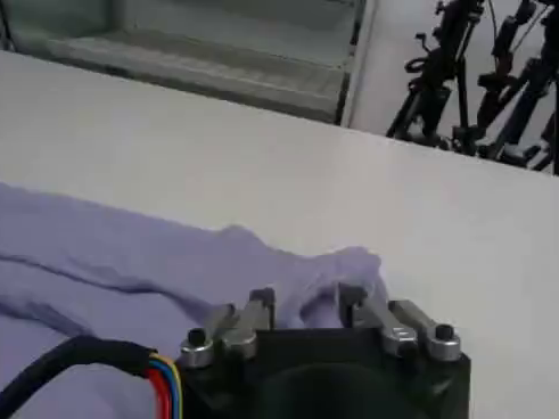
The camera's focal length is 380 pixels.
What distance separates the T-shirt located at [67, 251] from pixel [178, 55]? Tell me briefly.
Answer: Straight line: 106.6 cm.
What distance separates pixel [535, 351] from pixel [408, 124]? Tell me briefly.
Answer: Straight line: 87.4 cm.
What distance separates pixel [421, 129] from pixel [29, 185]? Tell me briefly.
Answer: Straight line: 93.3 cm.
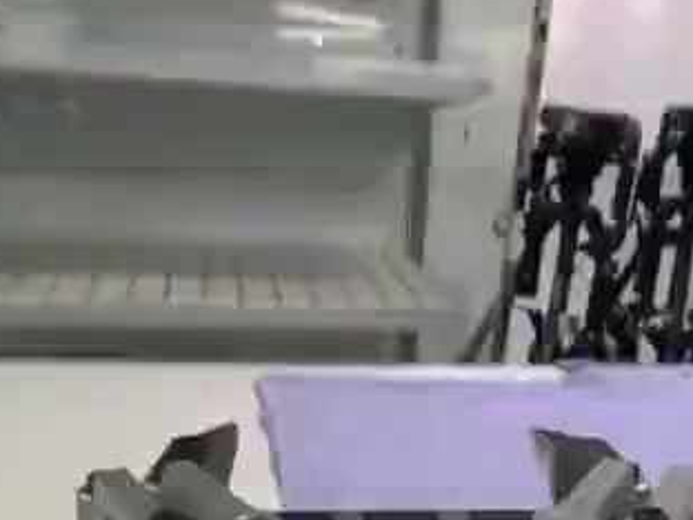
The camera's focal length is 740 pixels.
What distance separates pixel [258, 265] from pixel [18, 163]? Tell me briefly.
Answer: Straight line: 48.9 cm.
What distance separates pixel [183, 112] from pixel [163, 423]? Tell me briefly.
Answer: Straight line: 89.5 cm.
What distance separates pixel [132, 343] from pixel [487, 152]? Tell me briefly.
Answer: Straight line: 76.4 cm.
